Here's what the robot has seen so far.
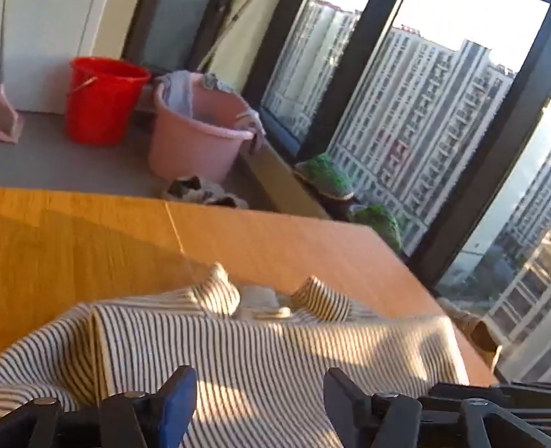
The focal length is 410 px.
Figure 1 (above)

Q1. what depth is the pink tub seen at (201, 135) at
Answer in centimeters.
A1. 143 cm.

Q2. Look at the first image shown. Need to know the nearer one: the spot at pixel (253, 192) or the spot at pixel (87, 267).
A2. The spot at pixel (87, 267).

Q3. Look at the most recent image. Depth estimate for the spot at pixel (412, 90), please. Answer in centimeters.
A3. 117 cm.

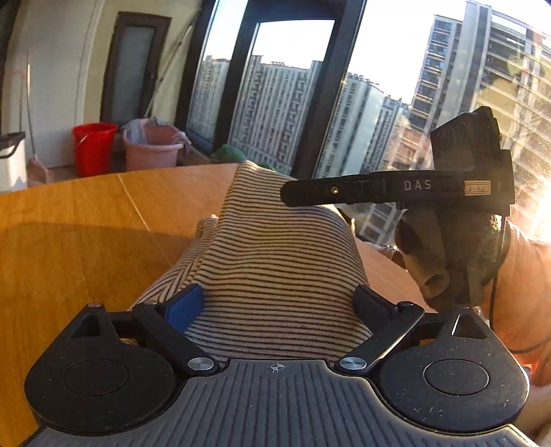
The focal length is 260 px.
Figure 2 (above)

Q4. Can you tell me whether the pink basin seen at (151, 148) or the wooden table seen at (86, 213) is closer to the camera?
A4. The wooden table.

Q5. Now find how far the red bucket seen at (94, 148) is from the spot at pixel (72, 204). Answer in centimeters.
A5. 140 cm.

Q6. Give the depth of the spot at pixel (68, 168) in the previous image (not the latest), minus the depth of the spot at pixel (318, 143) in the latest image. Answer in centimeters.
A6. 36 cm.

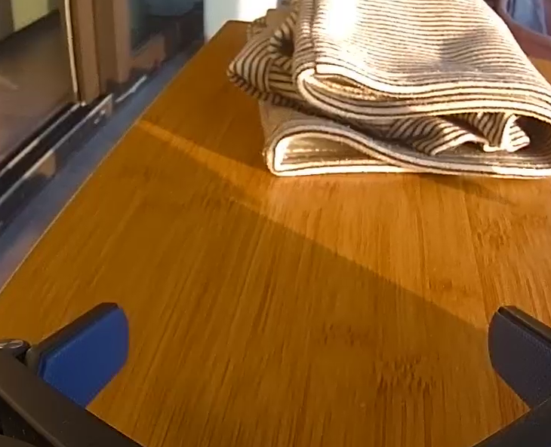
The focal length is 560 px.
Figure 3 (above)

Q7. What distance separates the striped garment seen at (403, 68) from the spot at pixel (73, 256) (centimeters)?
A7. 16 cm.

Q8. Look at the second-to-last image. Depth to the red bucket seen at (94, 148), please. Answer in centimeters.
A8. 128 cm.

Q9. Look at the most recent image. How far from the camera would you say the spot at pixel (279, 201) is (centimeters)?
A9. 23 cm.

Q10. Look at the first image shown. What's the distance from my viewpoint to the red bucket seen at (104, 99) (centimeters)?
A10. 146 cm.

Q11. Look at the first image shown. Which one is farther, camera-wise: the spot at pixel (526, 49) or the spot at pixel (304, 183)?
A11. The spot at pixel (304, 183).

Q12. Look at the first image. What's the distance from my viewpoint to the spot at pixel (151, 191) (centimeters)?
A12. 142 cm.

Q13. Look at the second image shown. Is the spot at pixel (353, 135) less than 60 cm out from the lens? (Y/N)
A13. N.

